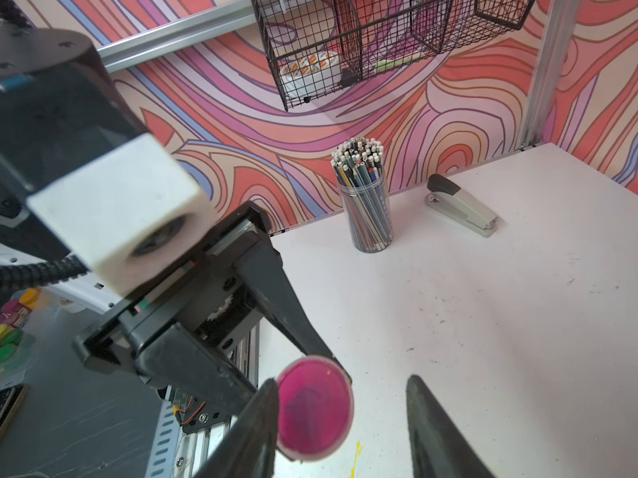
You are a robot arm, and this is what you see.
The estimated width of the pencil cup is 0.075 metres.
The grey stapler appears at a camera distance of 0.523 metres.
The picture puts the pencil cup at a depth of 0.448 metres.
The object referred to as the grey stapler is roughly 0.144 metres long.
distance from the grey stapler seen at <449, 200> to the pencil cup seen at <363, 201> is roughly 0.188 metres
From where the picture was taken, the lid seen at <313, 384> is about 0.104 metres away.
